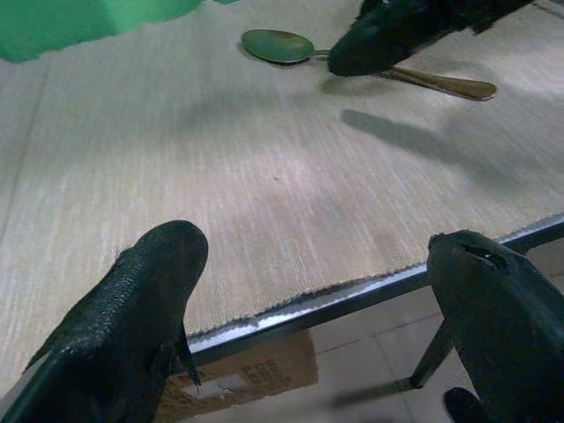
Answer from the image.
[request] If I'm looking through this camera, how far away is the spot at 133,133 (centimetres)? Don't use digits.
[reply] Twenty-five centimetres.
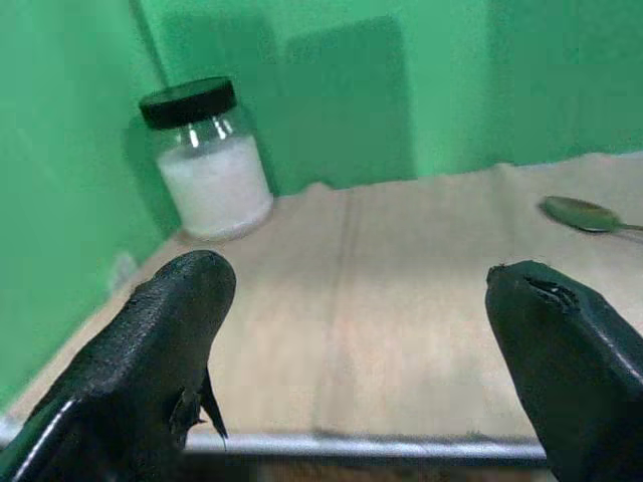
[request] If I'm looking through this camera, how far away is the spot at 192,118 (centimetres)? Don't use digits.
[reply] Thirty-eight centimetres.
